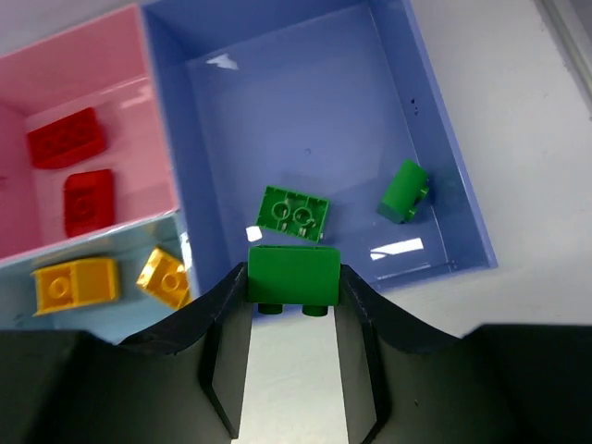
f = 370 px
How much farther into the scene does the spot at column 104, row 337 lie than the spot at column 165, row 95? A rough figure will do.

0.05 metres

How much farther into the scene does the spot at column 237, row 144 lie than the spot at column 177, row 418? A rough figure will do.

0.23 metres

Along the viewing direction, how far away is the spot at column 374, row 56? A rough figure will do.

0.28 metres

Give me the direct distance from the spot at column 165, row 95 to the spot at column 177, row 418. A rough figure will do.

0.23 metres

how far away is the spot at column 100, row 46 from the camera in this shot
A rough figure will do.

0.27 metres

How far into the scene is the spot at column 117, row 185, counting from the camera? A rough figure will do.

0.31 metres

Estimate how far the spot at column 100, row 46 lies from the spot at column 374, row 56 in the physical scene. A rough figure will do.

0.21 metres

Distance, the spot at column 104, row 337 to the spot at column 237, row 144? A rough figure will do.

0.19 metres

